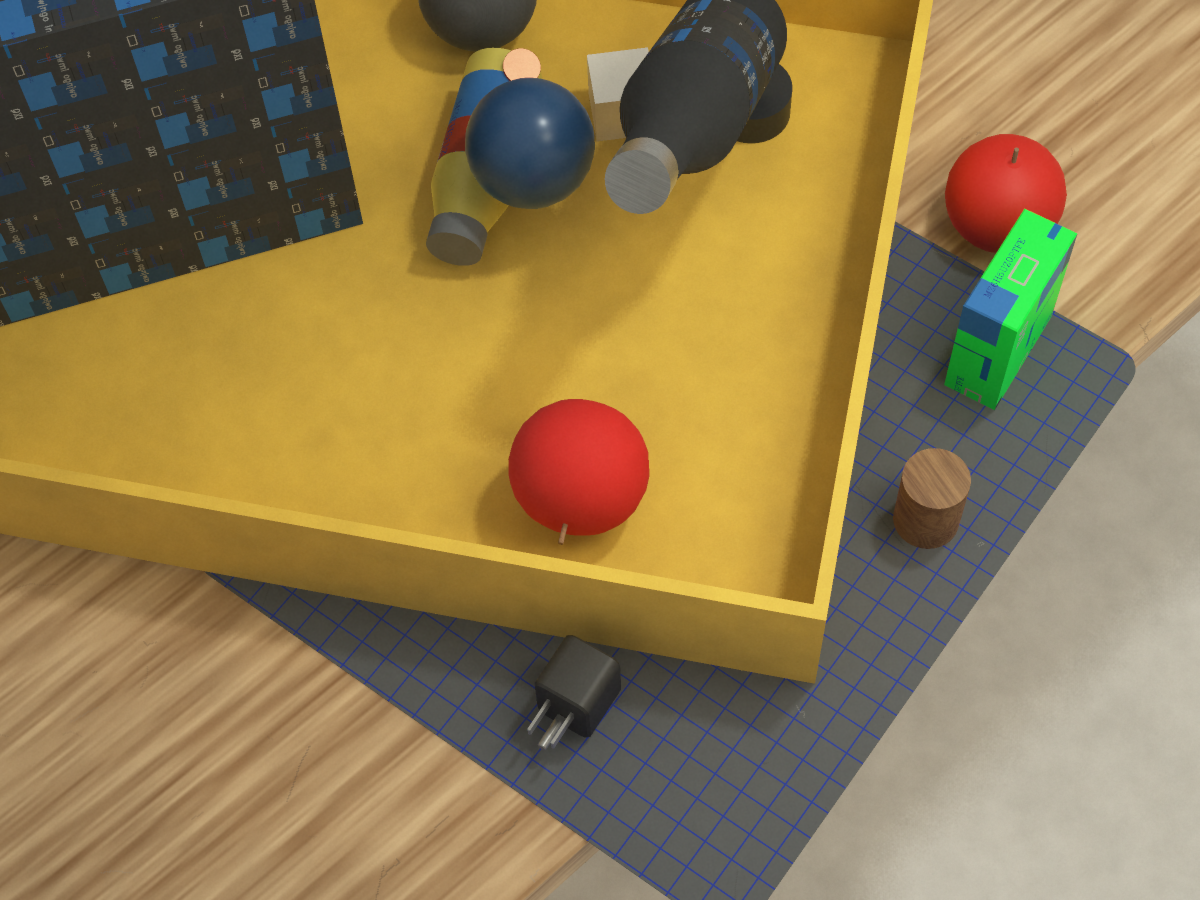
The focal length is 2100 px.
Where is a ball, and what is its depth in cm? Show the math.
Pixel: (529, 143)
Edges: (530, 77), (530, 208)
Span in pixels = 208 - 77 = 131 px
Physical span ≈ 6.6 cm
Distance = focal length × physical span / span in pixels = 2100 × 6.6 / 131 = 105.8 cm
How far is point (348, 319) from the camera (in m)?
1.104
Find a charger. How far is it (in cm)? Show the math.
Pixel: (575, 690)
Edges: (538, 746), (600, 651)
Span in pixels = √((600 - 538)² + (746 - 651)²) = 113 px
Physical span ≈ 5.4 cm
Distance = focal length × physical span / span in pixels = 2100 × 5.4 / 113 = 100.4 cm
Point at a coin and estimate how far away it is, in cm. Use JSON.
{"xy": [521, 64], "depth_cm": 112.5}
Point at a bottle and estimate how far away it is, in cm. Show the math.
Pixel: (693, 96)
Edges: (636, 69), (742, 129)
Span in pixels = √((742 - 636)² + (129 - 69)²) = 122 px
Physical span ≈ 5.8 cm
Distance = focal length × physical span / span in pixels = 2100 × 5.8 / 122 = 99.8 cm
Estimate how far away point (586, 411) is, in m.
0.999
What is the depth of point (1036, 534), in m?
1.702
